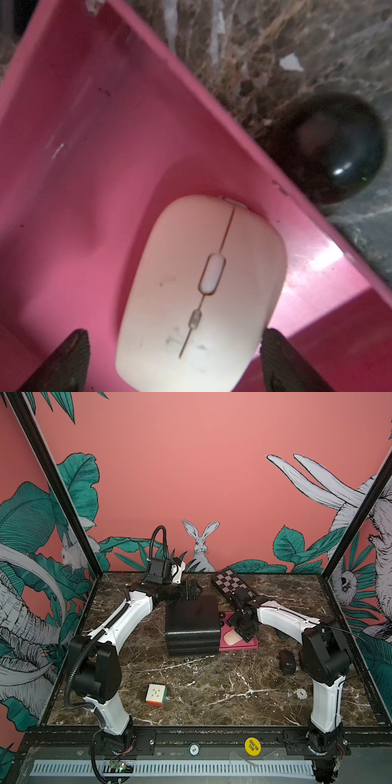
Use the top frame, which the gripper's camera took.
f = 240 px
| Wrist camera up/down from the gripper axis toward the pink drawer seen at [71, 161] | up |
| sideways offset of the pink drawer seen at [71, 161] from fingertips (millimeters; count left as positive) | 51 |
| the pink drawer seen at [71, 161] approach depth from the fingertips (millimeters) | 50 |
